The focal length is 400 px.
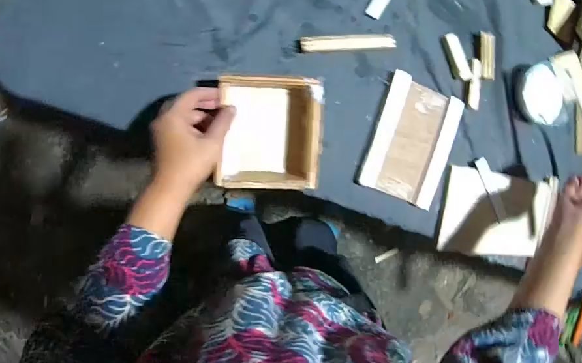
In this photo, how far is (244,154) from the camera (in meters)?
0.484

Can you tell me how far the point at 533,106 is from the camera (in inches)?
19.57

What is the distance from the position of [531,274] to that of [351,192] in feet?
0.810

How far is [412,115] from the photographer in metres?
0.506

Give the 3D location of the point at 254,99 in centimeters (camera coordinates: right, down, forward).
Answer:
(-4.3, -10.0, 47.9)

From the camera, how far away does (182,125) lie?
377 mm

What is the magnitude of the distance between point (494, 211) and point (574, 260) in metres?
0.177

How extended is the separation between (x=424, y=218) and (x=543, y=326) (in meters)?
0.228

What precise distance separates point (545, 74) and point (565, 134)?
0.354 ft

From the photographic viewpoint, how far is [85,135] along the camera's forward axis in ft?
4.027

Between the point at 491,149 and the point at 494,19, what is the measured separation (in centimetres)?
19.2

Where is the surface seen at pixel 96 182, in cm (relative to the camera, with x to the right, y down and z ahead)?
(-65.2, 0.0, 124.1)

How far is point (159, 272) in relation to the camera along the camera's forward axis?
350 millimetres

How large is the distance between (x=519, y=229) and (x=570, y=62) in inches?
10.85

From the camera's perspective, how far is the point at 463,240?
1.744 feet

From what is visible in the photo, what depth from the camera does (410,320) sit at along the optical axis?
1.401 metres

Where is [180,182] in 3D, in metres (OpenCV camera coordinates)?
(-0.104, 0.001, 0.369)

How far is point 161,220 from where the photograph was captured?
35.5 centimetres
